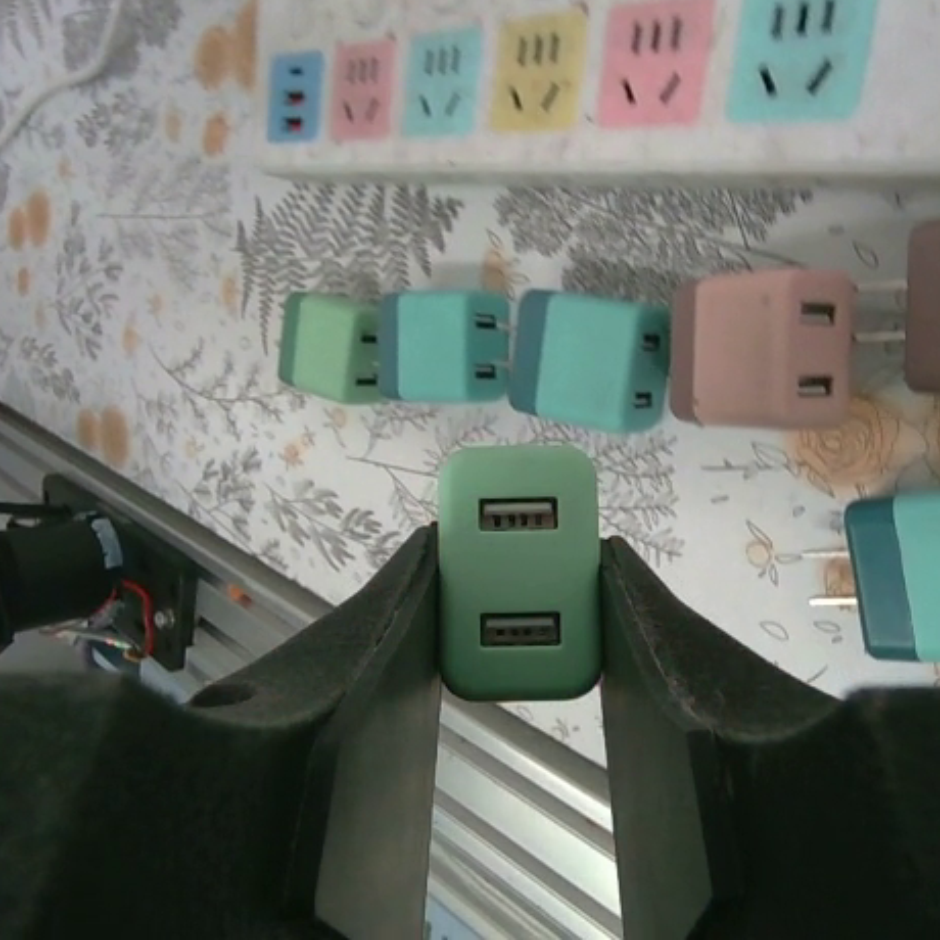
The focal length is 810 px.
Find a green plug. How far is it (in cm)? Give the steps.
Location: (515, 624)
Edges: (520, 446), (520, 699)
Apparent size = 699 − 446 = 253 px
Real size ≈ 3.9 cm
Depth = focal length × real size ÷ apparent size = 810 × 3.9 ÷ 253 = 12.5 cm
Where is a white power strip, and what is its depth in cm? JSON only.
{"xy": [693, 82], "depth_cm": 21.4}
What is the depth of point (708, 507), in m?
0.255
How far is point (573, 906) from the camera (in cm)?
30.4
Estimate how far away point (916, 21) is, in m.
0.179
